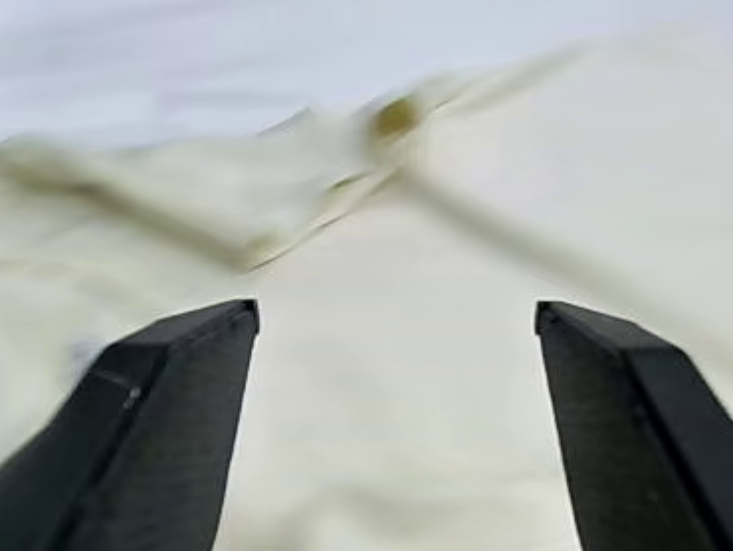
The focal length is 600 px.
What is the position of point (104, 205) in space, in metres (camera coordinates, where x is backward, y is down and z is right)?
(-0.263, -0.030, -0.111)

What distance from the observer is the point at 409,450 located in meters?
0.171

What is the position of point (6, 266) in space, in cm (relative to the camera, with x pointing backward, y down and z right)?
(-22.6, -0.3, -13.0)

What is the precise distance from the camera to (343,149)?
27.9 cm

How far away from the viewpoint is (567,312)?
9.3 centimetres

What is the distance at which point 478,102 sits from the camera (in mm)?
318

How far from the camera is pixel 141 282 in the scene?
227 mm

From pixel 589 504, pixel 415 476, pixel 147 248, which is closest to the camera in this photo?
pixel 589 504

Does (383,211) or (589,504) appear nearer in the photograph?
(589,504)

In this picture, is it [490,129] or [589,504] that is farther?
[490,129]

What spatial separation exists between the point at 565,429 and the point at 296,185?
196 millimetres

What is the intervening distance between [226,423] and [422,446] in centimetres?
9.2

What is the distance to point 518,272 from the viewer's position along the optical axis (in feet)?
0.753

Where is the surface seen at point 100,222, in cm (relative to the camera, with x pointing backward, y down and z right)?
(-25.4, -2.1, -10.9)

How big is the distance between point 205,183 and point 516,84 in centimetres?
18.2

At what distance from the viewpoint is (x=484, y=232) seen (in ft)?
0.811

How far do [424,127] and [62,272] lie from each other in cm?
17.2

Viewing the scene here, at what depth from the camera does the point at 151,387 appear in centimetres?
6.8

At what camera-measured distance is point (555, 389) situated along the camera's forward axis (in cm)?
9.2

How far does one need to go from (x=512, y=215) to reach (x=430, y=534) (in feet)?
0.467

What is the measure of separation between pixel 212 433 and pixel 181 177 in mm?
192

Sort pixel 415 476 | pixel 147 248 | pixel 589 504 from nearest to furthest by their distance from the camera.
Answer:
pixel 589 504 < pixel 415 476 < pixel 147 248
